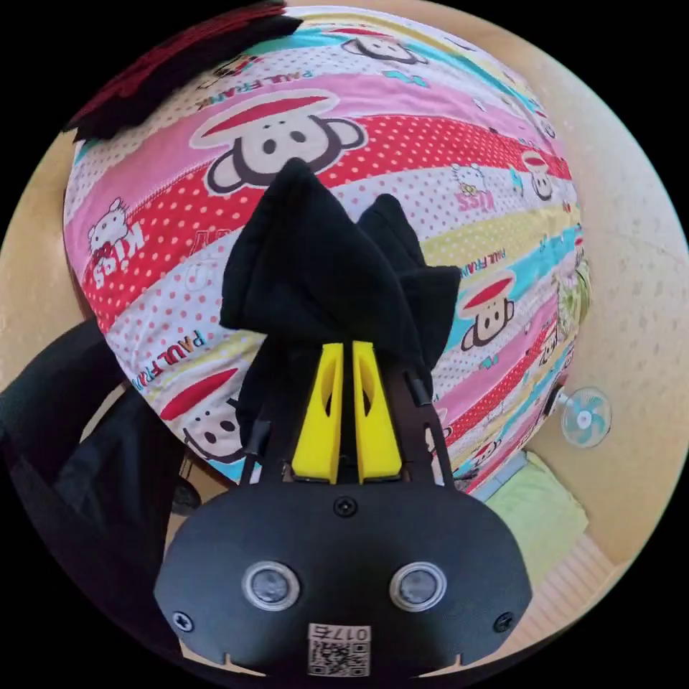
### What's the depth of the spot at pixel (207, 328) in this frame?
0.211 m

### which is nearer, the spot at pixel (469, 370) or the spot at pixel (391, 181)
The spot at pixel (391, 181)

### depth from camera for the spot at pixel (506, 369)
0.475 m

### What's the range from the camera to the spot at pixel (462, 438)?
0.517 m

